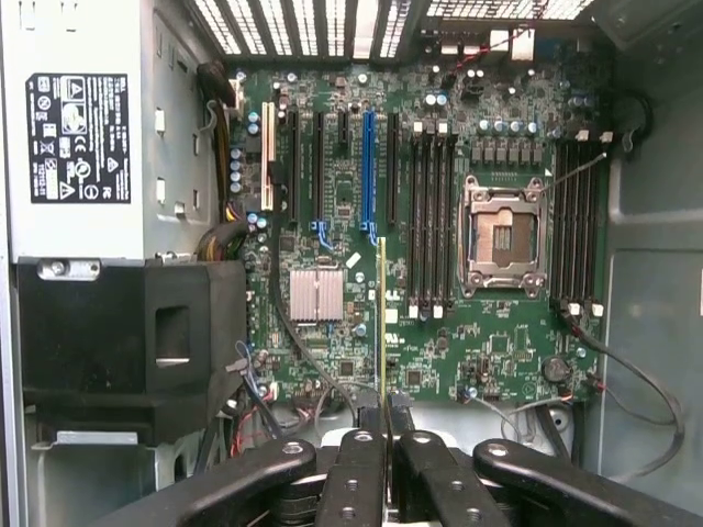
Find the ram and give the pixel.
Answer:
[380,320]

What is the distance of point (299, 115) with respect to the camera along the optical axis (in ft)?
1.155

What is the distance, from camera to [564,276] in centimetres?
37.1

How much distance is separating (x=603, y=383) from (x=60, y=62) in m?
0.445

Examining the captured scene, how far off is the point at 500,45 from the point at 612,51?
105mm

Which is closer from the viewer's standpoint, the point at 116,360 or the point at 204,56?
the point at 116,360

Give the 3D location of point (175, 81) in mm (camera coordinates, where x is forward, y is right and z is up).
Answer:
(263, -107, 115)

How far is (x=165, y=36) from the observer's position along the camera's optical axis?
24.6cm

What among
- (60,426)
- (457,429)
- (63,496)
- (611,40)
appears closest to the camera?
(60,426)

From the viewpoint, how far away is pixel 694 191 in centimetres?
28.7

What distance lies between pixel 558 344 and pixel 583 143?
6.81 inches

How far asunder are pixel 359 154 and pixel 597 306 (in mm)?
236

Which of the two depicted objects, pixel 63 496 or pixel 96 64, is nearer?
pixel 96 64

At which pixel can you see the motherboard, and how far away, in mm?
[494, 350], 376 mm

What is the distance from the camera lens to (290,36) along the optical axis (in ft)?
1.031

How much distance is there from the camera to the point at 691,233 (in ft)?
0.934

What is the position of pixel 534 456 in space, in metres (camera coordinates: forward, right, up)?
(0.098, 0.042, -0.043)

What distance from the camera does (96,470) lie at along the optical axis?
304 mm

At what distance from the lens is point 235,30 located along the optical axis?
0.996 ft
